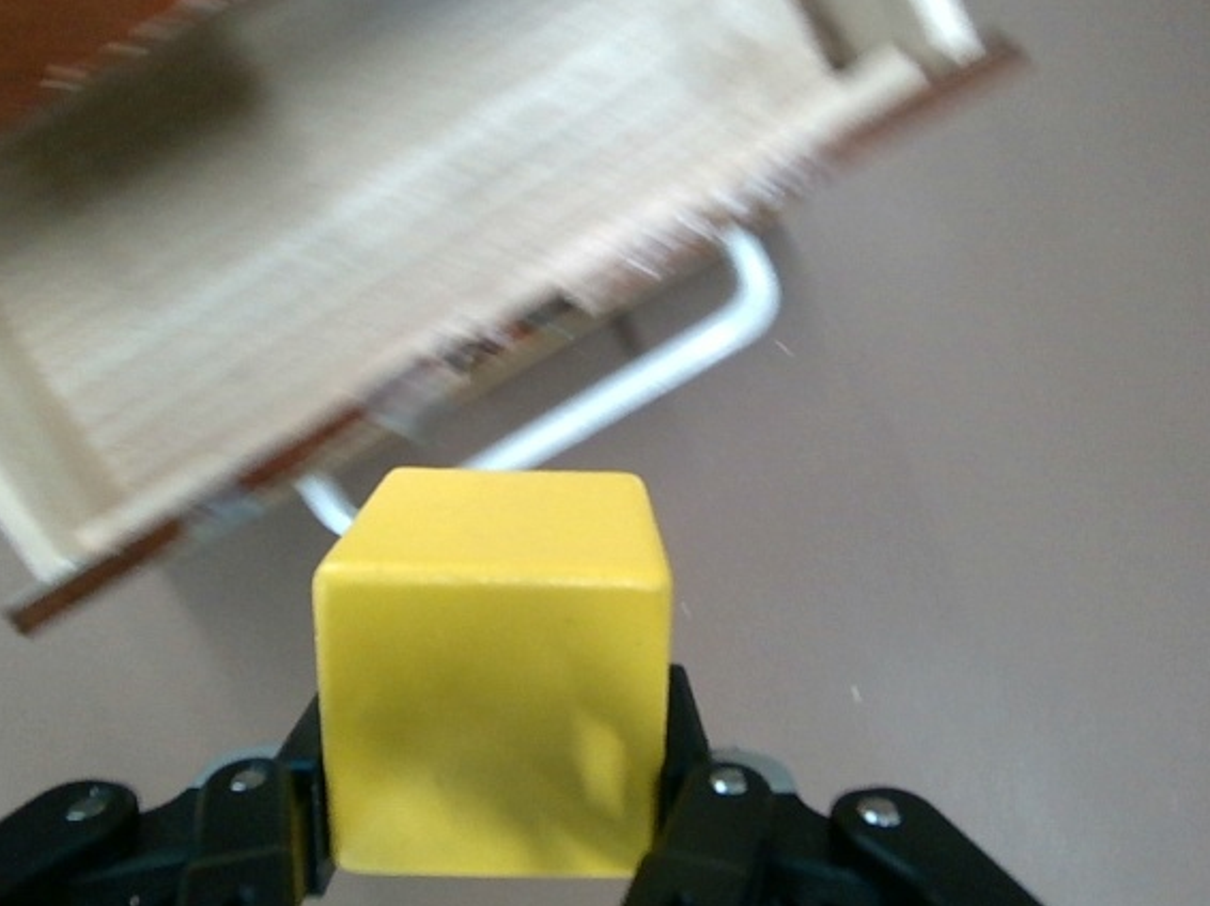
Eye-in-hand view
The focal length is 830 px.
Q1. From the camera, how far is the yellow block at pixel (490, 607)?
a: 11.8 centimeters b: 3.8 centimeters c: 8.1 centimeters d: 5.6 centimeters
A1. a

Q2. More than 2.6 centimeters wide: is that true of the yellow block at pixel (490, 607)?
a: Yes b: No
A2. a

